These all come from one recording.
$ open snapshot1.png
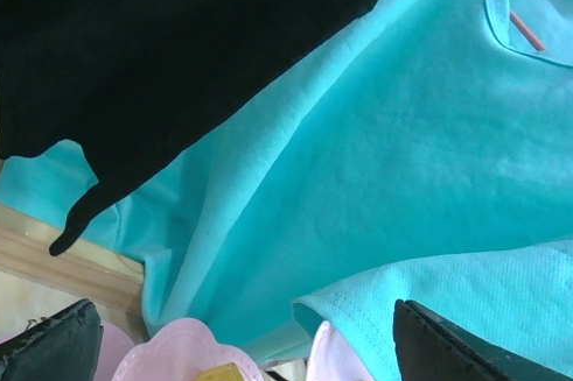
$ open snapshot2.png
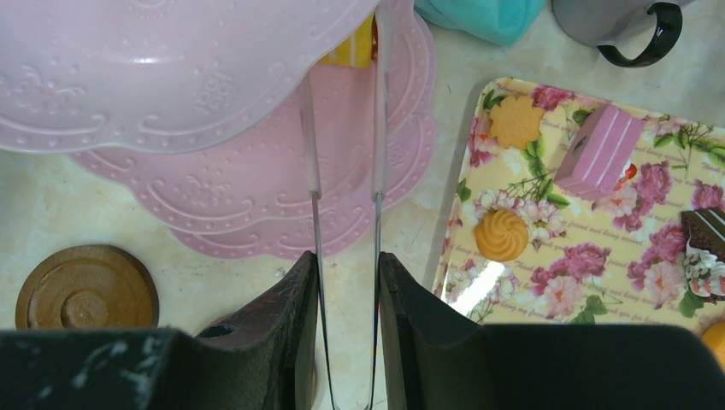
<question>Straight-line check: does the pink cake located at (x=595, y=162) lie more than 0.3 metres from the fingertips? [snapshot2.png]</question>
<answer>nope</answer>
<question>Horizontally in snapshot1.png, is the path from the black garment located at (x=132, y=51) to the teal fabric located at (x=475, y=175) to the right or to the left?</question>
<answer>right</answer>
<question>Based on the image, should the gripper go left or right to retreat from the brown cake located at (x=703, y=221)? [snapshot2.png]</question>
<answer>left</answer>
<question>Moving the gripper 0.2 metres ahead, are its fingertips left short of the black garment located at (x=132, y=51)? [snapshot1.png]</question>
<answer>nope</answer>
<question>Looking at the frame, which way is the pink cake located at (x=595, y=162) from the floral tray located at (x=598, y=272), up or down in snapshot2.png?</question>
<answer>up</answer>
